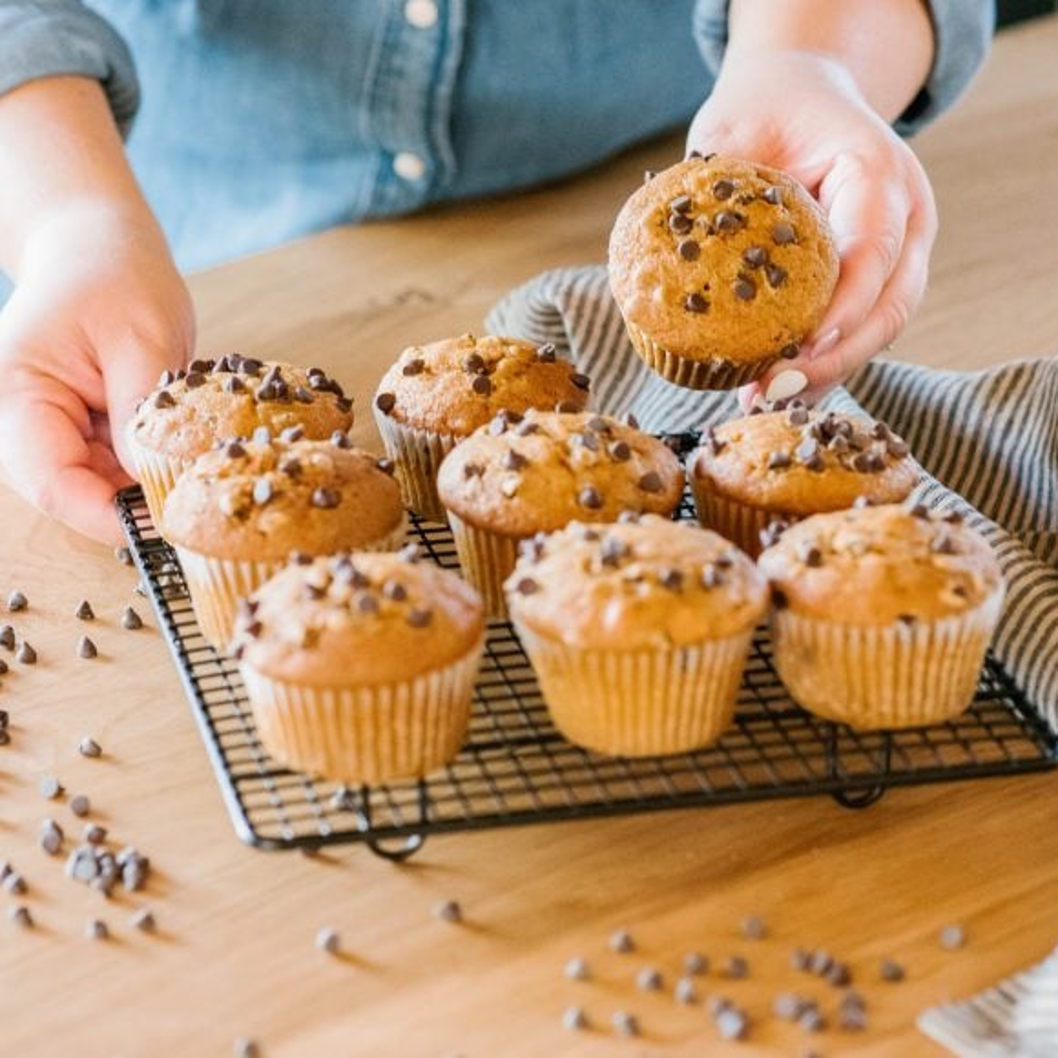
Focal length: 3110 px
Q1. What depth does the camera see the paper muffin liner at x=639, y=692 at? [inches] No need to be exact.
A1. 35 in

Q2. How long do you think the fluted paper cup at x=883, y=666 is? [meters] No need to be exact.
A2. 0.06 m

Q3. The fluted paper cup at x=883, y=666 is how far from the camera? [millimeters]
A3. 907 mm

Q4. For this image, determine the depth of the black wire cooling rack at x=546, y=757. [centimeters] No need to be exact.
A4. 94 cm

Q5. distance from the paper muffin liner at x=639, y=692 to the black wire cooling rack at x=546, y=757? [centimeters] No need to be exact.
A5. 5 cm

